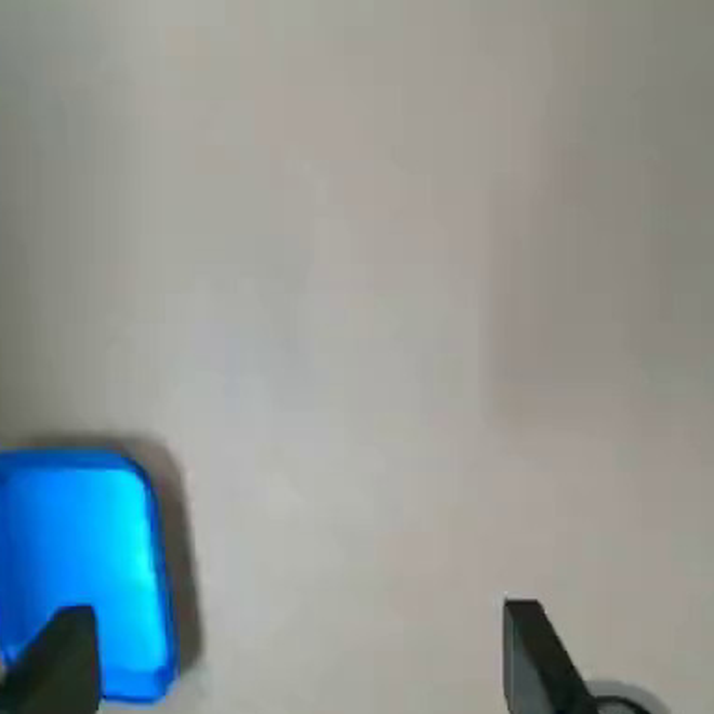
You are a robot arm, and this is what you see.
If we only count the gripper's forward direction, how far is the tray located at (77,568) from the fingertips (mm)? 143mm
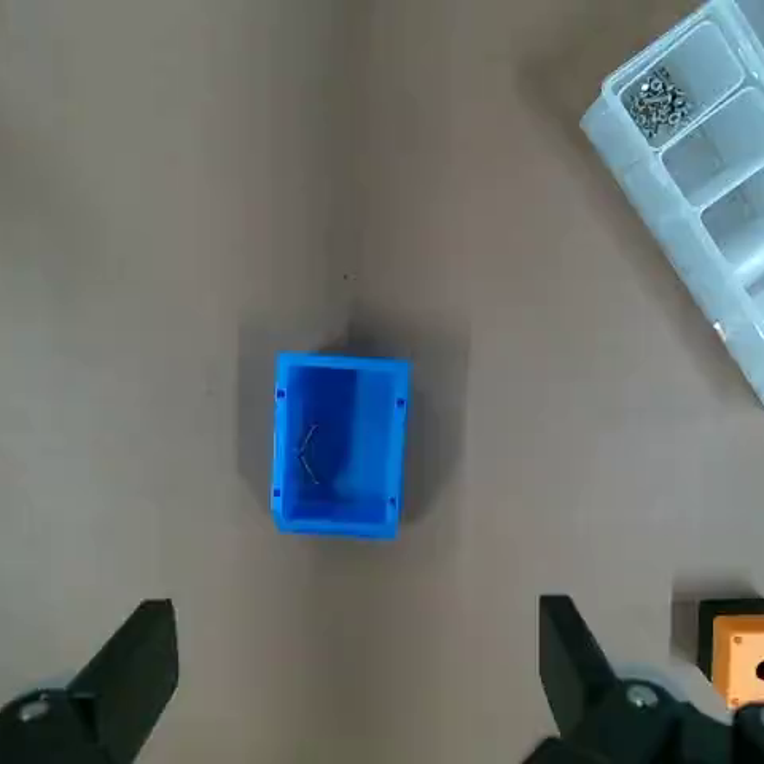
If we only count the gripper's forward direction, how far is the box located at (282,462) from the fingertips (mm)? 376mm
